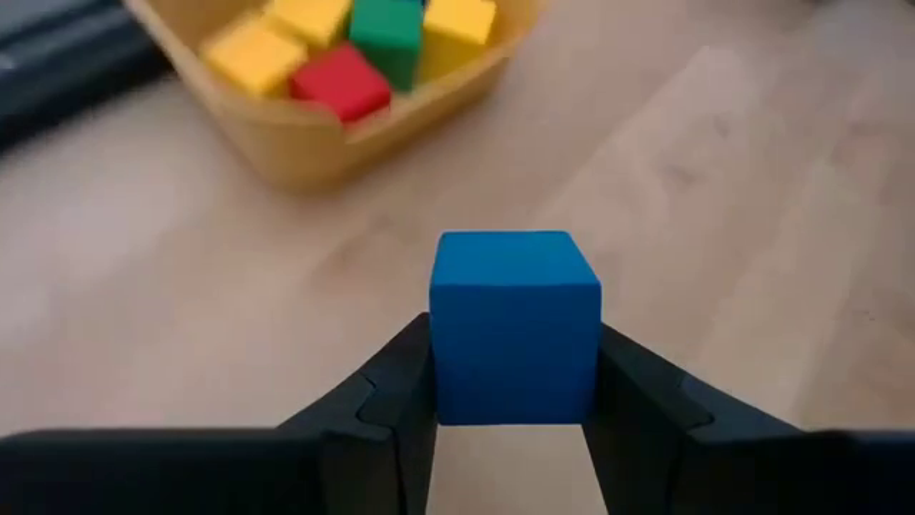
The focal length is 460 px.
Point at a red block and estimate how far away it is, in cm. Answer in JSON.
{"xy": [338, 80], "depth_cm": 17.8}
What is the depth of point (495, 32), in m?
0.221
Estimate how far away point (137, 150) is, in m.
0.186
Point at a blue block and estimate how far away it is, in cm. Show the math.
Pixel: (516, 285)
Endpoints: (432, 328), (601, 328)
Size in pixels = 601 - 432 = 169 px
Real size ≈ 3.0 cm
Depth = focal length · real size / size in pixels = 460 · 3.0 / 169 = 8.2 cm
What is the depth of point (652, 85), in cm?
26.2
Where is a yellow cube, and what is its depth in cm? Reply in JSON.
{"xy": [249, 52], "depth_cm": 17.4}
